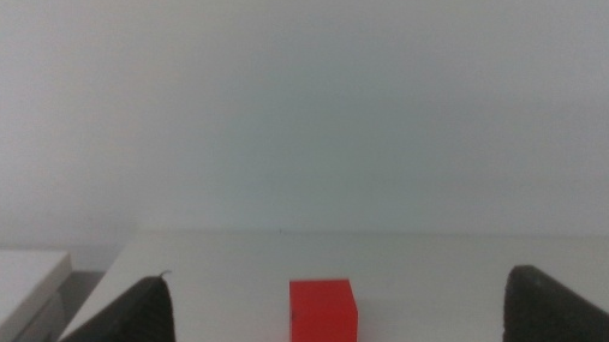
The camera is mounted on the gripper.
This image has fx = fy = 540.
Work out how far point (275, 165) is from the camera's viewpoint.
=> 64.0 centimetres.
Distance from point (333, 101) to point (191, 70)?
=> 16.0 centimetres.
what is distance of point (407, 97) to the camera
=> 61.6 centimetres.
